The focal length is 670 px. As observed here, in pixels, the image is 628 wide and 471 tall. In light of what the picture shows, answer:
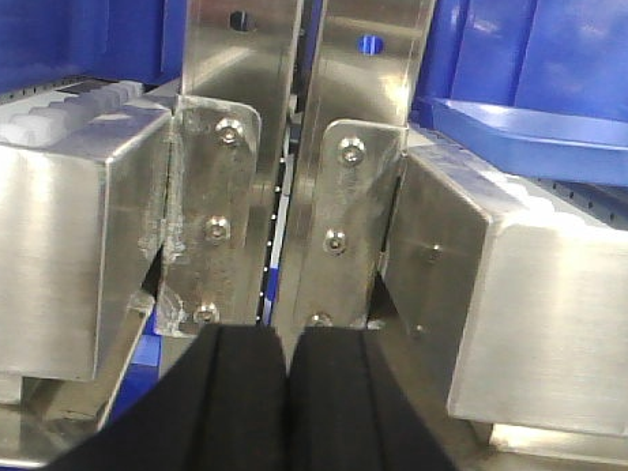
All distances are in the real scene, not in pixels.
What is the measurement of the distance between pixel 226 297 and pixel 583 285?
0.182m

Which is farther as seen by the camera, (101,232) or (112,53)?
(112,53)

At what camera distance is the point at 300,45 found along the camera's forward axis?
0.307m

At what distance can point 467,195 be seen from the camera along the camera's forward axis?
23.4cm

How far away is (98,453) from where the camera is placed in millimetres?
75

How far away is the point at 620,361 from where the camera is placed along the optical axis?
0.221m

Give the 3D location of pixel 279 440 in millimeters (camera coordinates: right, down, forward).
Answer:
(-4, 26, 86)

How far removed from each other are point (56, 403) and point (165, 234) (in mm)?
108

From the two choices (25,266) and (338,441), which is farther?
(25,266)

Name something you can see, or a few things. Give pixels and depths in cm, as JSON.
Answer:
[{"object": "perforated uprights", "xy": [311, 83], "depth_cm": 31.5}]

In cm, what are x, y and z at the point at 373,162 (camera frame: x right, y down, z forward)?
(2.8, -3.5, 32.6)

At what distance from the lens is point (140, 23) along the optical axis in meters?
0.622

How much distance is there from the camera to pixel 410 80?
31.2 cm

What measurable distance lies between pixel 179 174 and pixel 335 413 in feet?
0.813

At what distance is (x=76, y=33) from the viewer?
564 millimetres

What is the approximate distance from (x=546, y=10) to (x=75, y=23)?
18.01 inches

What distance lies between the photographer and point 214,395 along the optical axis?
91mm

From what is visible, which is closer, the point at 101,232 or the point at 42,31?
the point at 101,232
